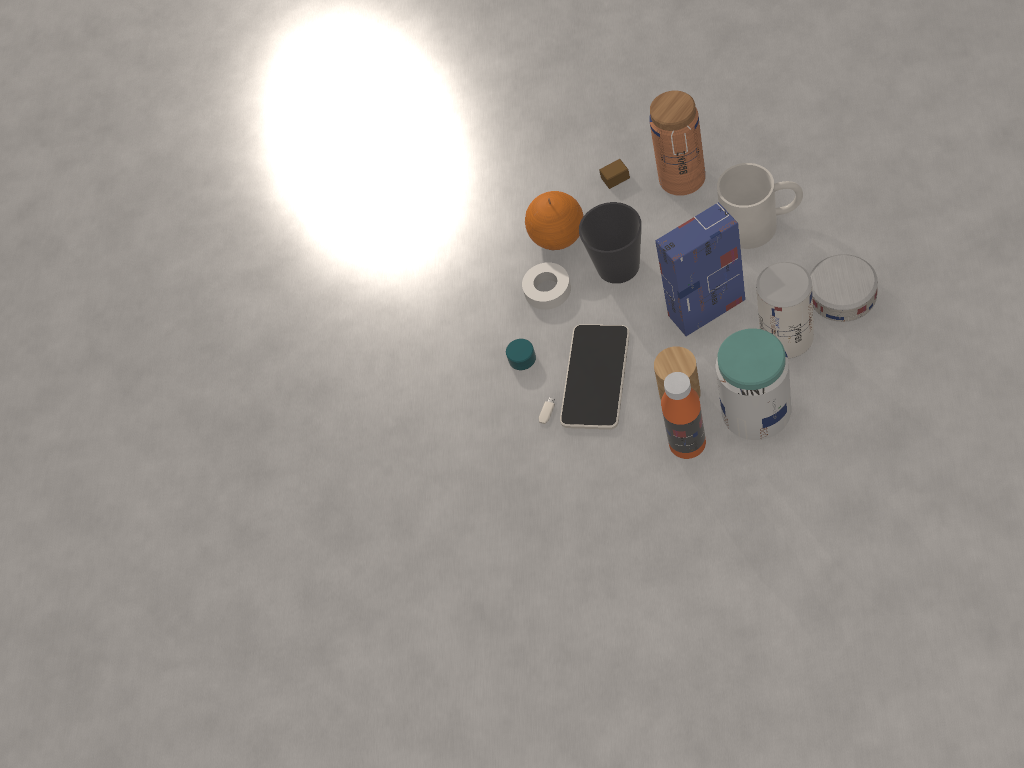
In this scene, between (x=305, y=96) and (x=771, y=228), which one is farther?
(x=305, y=96)

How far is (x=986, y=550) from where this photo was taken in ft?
5.64

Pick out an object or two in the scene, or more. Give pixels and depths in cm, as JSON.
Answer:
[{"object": "can", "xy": [843, 287], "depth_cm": 189.8}]

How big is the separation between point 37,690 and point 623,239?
3.067 feet

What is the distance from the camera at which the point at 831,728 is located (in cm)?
164.5

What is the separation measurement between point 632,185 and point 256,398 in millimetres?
588

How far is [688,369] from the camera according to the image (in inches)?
72.27

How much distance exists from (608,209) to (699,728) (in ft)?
2.25

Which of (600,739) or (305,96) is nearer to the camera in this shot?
(600,739)

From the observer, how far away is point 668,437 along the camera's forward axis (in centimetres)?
183.2

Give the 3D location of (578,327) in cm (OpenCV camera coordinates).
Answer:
(8.6, -7.3, 197.2)

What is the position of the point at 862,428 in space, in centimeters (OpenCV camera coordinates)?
(42.2, 5.4, 182.9)

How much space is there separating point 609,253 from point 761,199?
0.23m

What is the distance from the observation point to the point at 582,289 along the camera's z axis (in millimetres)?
2013

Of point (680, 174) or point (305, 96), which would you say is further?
point (305, 96)

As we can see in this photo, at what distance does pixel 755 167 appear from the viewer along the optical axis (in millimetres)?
1960

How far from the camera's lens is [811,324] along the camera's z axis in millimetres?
1863

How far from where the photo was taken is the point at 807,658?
1.69m
